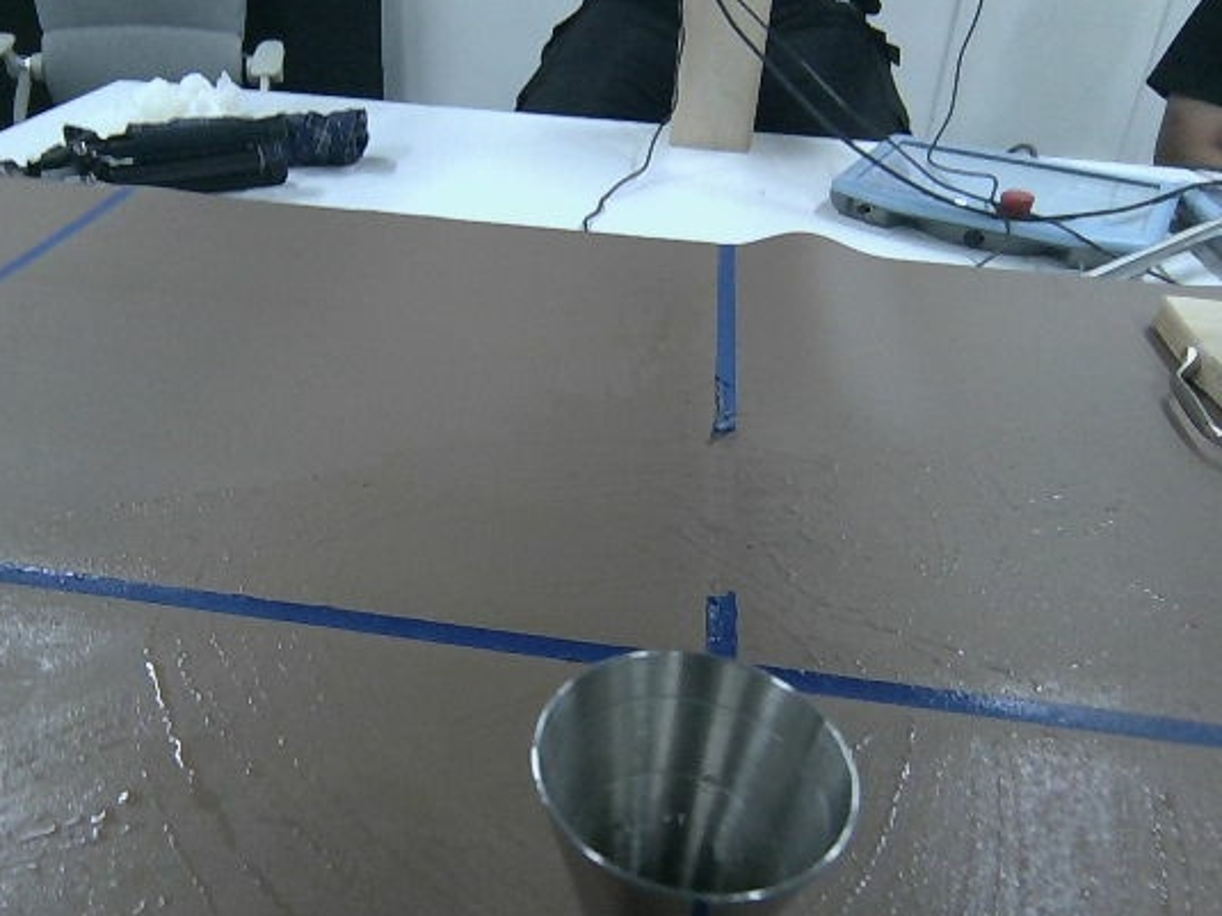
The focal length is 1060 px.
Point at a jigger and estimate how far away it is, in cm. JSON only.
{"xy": [697, 786], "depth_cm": 17.5}
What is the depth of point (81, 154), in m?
0.944
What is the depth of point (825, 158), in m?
1.208
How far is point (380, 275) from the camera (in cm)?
61.5
